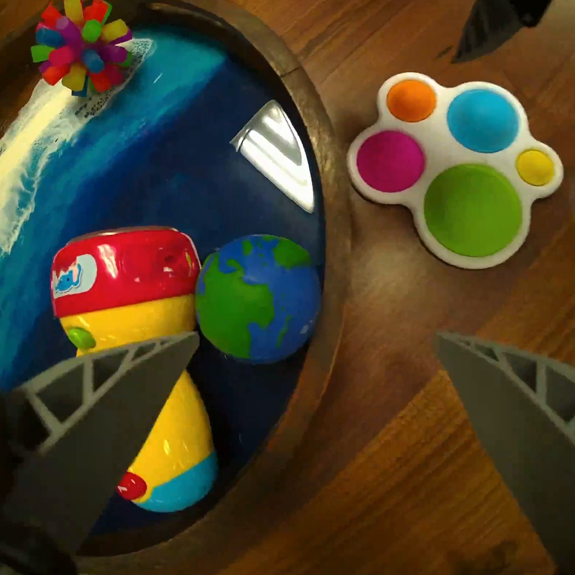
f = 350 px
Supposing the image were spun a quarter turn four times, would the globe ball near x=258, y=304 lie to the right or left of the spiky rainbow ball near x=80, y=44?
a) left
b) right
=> b
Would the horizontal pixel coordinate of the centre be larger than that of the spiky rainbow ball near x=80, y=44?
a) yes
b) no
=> a
